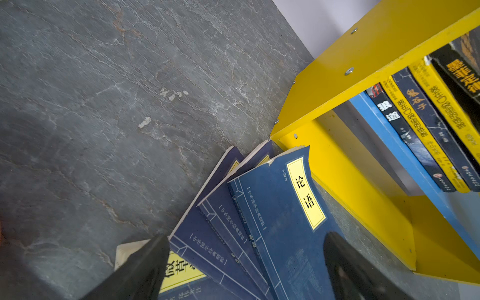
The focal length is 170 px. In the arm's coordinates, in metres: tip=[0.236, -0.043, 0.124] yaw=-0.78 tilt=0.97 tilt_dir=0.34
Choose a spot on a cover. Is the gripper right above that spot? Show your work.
Cover: pixel (217, 205)
Going straight down, the gripper lands at: (191, 234)
Offset right in the picture ≈ 0.025 m
Offset up in the picture ≈ 0.026 m
Picture right, in the arm's axes = (cos(yaw), sin(yaw)) = (cos(-0.78), sin(-0.78)) = (0.711, -0.703)
Picture up, in the arm's axes = (-sin(yaw), cos(yaw)) = (0.703, 0.711)
Move = offset right · picture right + offset up · picture up = 0.025 · (0.711, -0.703) + 0.026 · (0.703, 0.711) = (0.036, 0.001) m
Target = tip + move = (0.236, -0.043) + (0.036, 0.001) = (0.272, -0.042) m
Distance to move = √(0.036² + 0.001²) = 0.036 m
Lined up (within 0.02 m)? 0.036 ≥ 0.02, so no
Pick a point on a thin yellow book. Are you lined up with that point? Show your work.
Thin yellow book: pixel (400, 102)
Going straight down, the gripper lands at: (191, 234)
Offset right in the picture ≈ 0.180 m
Offset up in the picture ≈ 0.125 m
Picture right, in the arm's axes = (cos(yaw), sin(yaw)) = (cos(-0.78), sin(-0.78)) = (0.711, -0.703)
Picture up, in the arm's axes = (-sin(yaw), cos(yaw)) = (0.703, 0.711)
Move = offset right · picture right + offset up · picture up = 0.180 · (0.711, -0.703) + 0.125 · (0.703, 0.711) = (0.216, -0.038) m
Target = tip + move = (0.236, -0.043) + (0.216, -0.038) = (0.452, -0.081) m
Distance to move = √(0.216² + (-0.038)²) = 0.219 m
Lined up (within 0.02 m)? 0.219 ≥ 0.02, so no
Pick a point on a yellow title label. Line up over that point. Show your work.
Yellow title label: pixel (315, 216)
Going straight down, the gripper lands at: (191, 234)
Offset right in the picture ≈ 0.168 m
Offset up in the picture ≈ 0.016 m
Picture right, in the arm's axes = (cos(yaw), sin(yaw)) = (cos(-0.78), sin(-0.78)) = (0.711, -0.703)
Picture up, in the arm's axes = (-sin(yaw), cos(yaw)) = (0.703, 0.711)
Move = offset right · picture right + offset up · picture up = 0.168 · (0.711, -0.703) + 0.016 · (0.703, 0.711) = (0.131, -0.107) m
Target = tip + move = (0.236, -0.043) + (0.131, -0.107) = (0.367, -0.150) m
Distance to move = √(0.131² + (-0.107)²) = 0.169 m
Already lined up (within 0.02 m)? 0.169 ≥ 0.02, so no
